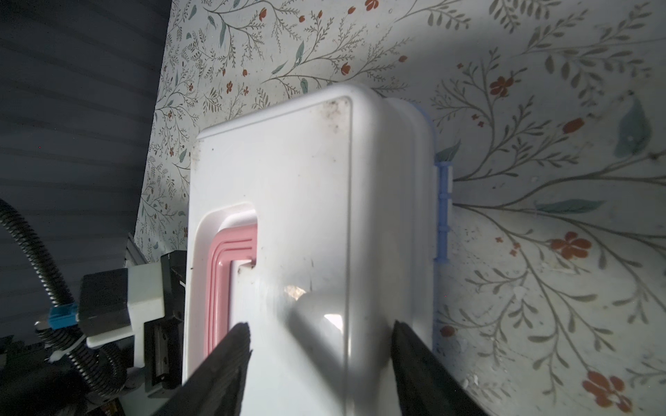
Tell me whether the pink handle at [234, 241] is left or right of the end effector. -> left
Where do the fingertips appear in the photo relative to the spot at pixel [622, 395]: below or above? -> above
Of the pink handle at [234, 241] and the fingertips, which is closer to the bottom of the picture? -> the fingertips
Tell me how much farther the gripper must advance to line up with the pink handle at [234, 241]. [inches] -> 2.1
